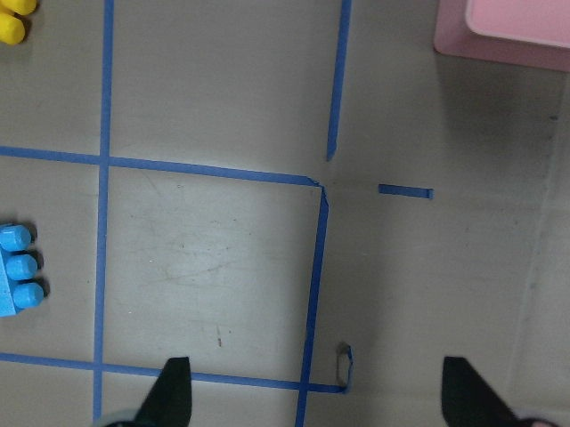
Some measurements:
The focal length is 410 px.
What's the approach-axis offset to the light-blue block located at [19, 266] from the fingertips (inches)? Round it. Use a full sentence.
The remaining forward travel before the fingers are even with the light-blue block located at [19, 266] is 11 in.
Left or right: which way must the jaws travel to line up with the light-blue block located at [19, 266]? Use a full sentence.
In this image, the light-blue block located at [19, 266] sits on the gripper's left.
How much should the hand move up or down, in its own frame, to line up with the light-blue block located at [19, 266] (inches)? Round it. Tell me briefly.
It's 1 in down.
